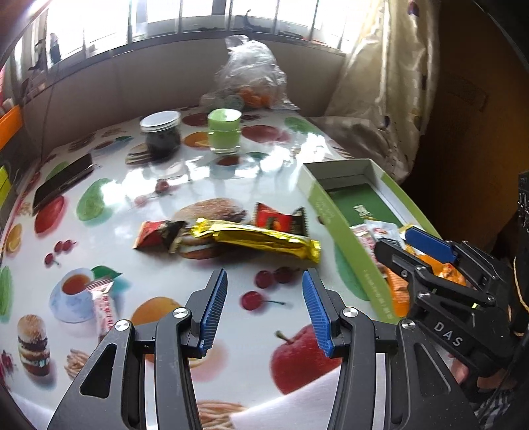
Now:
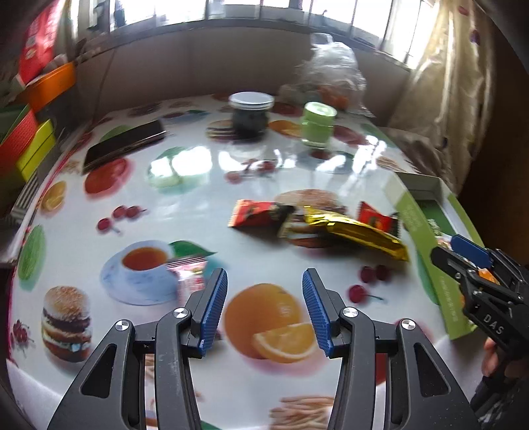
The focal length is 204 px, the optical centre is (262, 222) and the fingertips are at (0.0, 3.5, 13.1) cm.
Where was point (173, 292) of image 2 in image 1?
[94, 310]
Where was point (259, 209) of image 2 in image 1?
[152, 229]
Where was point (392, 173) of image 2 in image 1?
[302, 165]
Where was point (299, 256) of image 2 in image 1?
[190, 268]
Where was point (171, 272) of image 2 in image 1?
[89, 293]
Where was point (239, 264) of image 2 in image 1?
[139, 282]
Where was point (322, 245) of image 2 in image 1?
[213, 255]
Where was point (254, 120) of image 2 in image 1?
[165, 139]
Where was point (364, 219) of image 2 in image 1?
[261, 221]
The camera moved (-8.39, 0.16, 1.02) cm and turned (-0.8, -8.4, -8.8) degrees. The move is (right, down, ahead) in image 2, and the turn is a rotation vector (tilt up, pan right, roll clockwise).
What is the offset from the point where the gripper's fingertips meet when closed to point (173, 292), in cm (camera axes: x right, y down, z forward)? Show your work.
In image 1: (94, 310)
Lens distortion: too large to triangulate
Depth ≈ 15.5 cm
Right of the camera ≈ -7.7 cm
Down from the camera ≈ 6.0 cm
From the fingertips = (right, down, depth) - fingertips = (-7.7, 6.0, 15.5) - (0.0, 3.5, 13.1) = (-7.7, 2.5, 2.4) cm
Between the fingers? no
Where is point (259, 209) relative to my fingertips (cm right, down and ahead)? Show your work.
In image 1: (152, 229)
Lens distortion: too large to triangulate
Depth ≈ 19.8 cm
Right of the camera = (x - centre x) × depth / focal length = (259 - 262) × 19.8 / 204 = -0.3 cm
Down from the camera = (y - centre y) × depth / focal length = (209 - 222) × 19.8 / 204 = -1.3 cm
From the fingertips = (right, down, depth) - fingertips = (-0.3, -1.3, 19.8) - (0.0, 3.5, 13.1) = (-0.3, -4.8, 6.7) cm
Between the fingers? no
